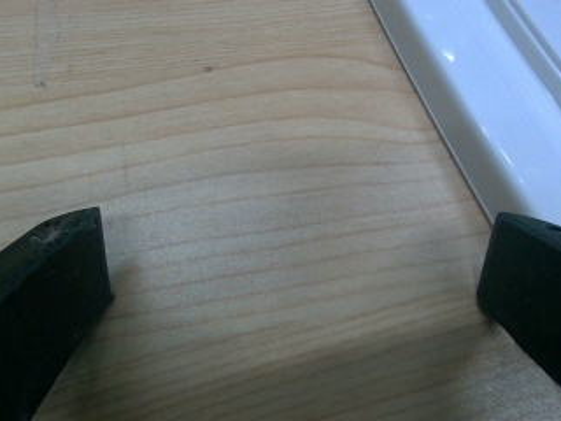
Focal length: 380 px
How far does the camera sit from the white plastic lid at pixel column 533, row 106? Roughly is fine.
The depth is 5 inches.
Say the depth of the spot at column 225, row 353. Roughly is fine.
Close to 4 inches.
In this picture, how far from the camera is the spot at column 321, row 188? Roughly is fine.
About 4 inches.
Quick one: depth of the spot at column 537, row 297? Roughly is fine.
Looks like 3 inches.
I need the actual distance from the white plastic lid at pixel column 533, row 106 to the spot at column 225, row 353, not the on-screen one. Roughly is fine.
I get 5 inches.
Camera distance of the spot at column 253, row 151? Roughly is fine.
Maybe 4 inches.
